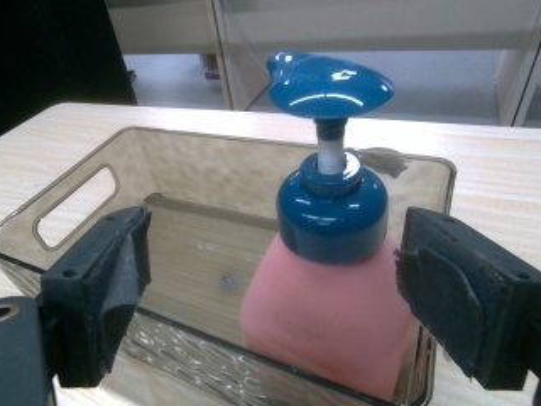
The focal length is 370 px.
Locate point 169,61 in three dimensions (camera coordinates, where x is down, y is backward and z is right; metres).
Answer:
(-1.082, -2.751, -0.772)

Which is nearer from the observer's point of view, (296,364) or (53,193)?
(296,364)

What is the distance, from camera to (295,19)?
1502 millimetres

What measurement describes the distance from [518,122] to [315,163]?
68.16 inches

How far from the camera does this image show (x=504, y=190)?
318 millimetres

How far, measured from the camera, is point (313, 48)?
61.58 inches

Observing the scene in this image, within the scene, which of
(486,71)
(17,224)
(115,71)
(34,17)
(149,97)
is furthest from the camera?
(149,97)

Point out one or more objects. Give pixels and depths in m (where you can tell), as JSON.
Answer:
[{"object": "pink soap bottle", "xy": [330, 312], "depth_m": 0.129}, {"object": "clear smoky plastic bin", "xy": [218, 168]}]

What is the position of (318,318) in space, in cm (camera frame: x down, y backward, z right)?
(4.1, -13.1, 1.7)

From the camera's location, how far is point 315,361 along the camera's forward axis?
136 millimetres

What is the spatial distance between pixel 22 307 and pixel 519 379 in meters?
0.09

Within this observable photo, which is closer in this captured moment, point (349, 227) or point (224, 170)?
point (349, 227)

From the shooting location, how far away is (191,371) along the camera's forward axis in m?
0.19

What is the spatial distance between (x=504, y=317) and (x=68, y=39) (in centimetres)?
155.8

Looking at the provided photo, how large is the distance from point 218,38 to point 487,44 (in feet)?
3.44

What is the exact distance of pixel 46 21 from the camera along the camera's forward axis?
119.7 cm

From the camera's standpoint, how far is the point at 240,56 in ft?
5.67

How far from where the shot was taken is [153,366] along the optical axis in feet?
0.73
